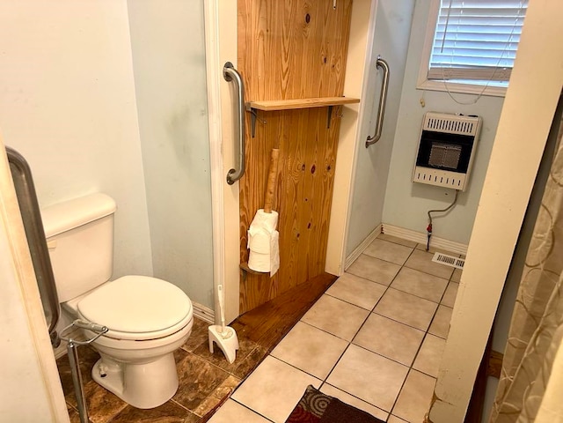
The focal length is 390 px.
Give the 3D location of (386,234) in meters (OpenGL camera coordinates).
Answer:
(0.88, -0.19, -3.26)

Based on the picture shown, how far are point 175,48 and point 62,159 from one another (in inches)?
26.0

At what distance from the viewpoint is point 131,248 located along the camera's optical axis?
204 cm

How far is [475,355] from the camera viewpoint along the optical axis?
127 cm

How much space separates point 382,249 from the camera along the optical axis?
9.88 feet

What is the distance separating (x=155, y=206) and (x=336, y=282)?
1248mm

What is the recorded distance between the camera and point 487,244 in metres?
1.13

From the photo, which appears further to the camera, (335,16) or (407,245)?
(407,245)

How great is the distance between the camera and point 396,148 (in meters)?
3.00

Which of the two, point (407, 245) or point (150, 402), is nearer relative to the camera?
point (150, 402)

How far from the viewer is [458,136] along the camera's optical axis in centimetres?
265

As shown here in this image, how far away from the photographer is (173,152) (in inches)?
72.5

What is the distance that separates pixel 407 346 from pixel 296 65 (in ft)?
5.01

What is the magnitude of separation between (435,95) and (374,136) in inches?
25.3

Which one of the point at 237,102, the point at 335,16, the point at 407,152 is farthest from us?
the point at 407,152

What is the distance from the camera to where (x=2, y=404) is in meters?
0.86

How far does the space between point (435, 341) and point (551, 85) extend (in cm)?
152

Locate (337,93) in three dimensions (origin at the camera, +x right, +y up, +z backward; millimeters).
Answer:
(315, 661, -2199)

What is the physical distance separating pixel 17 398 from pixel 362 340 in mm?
1582

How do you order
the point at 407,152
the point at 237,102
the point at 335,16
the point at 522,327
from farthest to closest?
the point at 407,152, the point at 335,16, the point at 237,102, the point at 522,327

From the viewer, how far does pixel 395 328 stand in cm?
217

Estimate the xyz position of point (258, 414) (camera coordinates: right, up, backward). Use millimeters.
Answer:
(-96, -838, -1613)

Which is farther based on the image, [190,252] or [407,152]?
[407,152]
